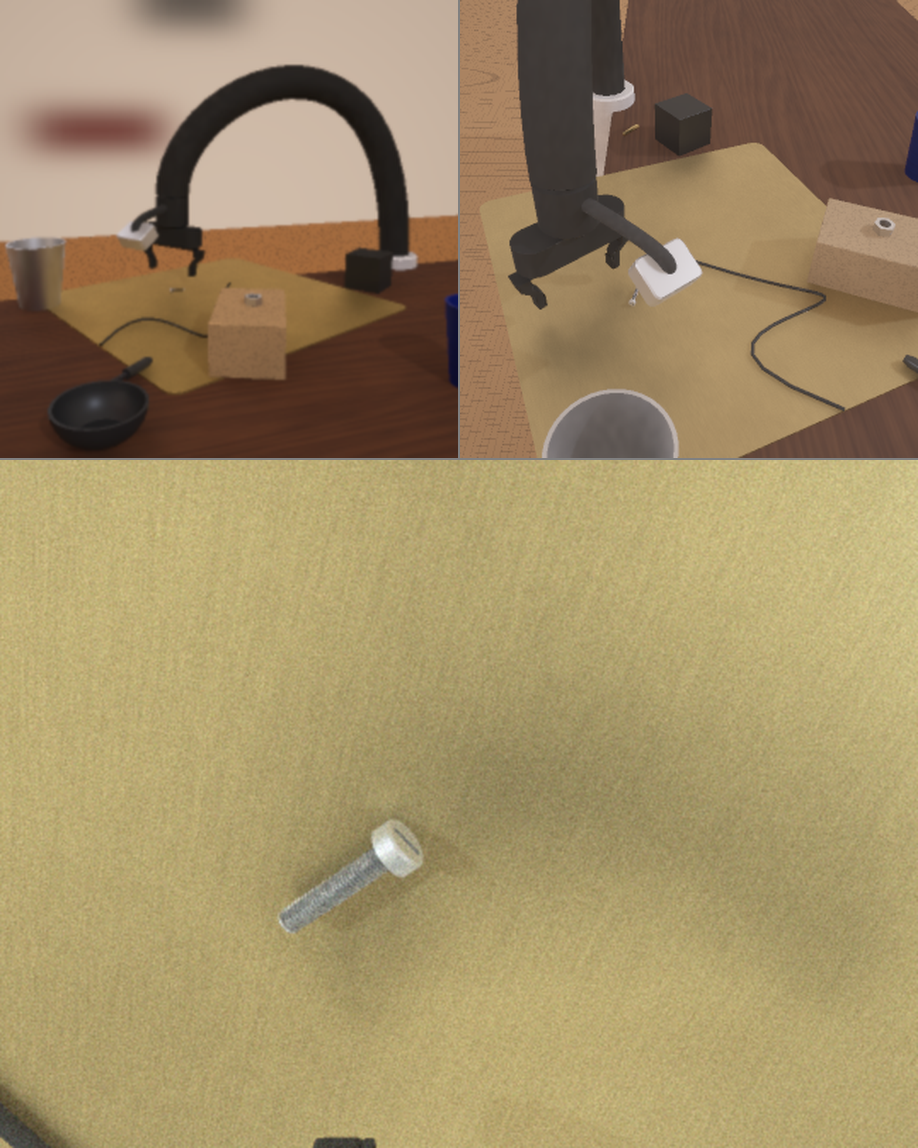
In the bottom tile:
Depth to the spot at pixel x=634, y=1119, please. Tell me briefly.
Looking through the camera, the spot at pixel x=634, y=1119 is about 142 millimeters away.
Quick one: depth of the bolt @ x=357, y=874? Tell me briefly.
The estimated depth of the bolt @ x=357, y=874 from the camera is 108 millimeters.
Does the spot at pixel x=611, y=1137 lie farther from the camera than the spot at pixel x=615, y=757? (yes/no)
yes
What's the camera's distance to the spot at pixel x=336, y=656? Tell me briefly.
From the lens, the spot at pixel x=336, y=656 is about 98 millimeters away.
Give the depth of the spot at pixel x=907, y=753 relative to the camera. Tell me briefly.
The estimated depth of the spot at pixel x=907, y=753 from the camera is 105 millimeters.
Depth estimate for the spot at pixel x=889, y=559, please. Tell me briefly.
The spot at pixel x=889, y=559 sits 92 millimeters from the camera.
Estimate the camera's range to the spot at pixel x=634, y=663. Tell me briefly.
In this image, the depth of the spot at pixel x=634, y=663 is roughly 98 millimeters.
